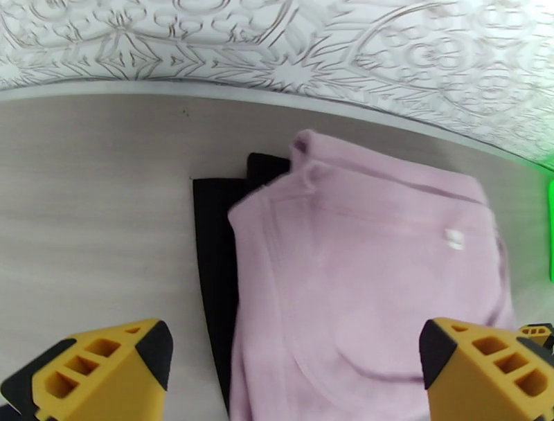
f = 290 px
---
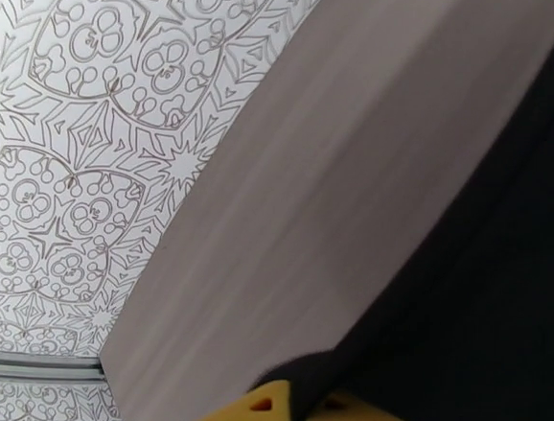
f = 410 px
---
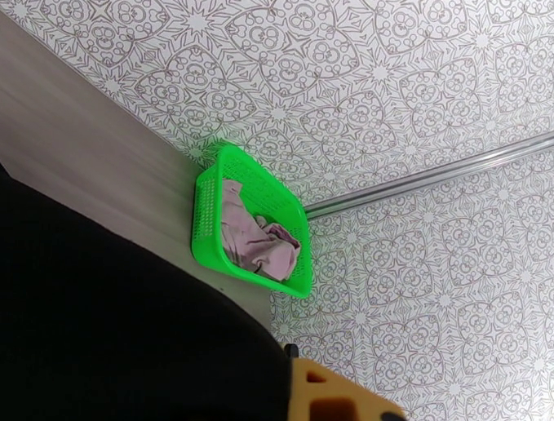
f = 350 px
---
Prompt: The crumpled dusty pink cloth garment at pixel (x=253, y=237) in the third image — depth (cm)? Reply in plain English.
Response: The depth of the crumpled dusty pink cloth garment at pixel (x=253, y=237) in the third image is 81.9 cm.

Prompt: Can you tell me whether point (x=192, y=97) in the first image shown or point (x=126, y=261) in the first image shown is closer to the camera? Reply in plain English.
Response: Comparing how far point (x=192, y=97) in the first image shown and point (x=126, y=261) in the first image shown are from the camera, the nearer is point (x=126, y=261) in the first image shown.

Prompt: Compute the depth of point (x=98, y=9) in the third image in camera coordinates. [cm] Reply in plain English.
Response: The distance between the camera and point (x=98, y=9) in the third image comes out to 38.6 cm.

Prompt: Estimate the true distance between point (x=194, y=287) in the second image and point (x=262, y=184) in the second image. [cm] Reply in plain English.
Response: The 3D distance between point (x=194, y=287) in the second image and point (x=262, y=184) in the second image comes to 11.0 cm.

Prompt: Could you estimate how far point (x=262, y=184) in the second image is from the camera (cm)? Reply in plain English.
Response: The depth of point (x=262, y=184) in the second image is 31.0 cm.

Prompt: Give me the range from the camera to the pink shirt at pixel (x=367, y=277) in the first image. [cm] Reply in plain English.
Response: Judging by eye, the pink shirt at pixel (x=367, y=277) in the first image is 16.3 cm from the camera.

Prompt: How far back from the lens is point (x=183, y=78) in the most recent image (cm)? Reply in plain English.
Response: Judging by eye, point (x=183, y=78) in the most recent image is 53.1 cm from the camera.

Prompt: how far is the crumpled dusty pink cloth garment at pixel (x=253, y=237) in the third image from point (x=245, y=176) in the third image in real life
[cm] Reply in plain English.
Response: The straight-line distance between point (x=245, y=176) in the third image and the crumpled dusty pink cloth garment at pixel (x=253, y=237) in the third image is 15.7 cm.

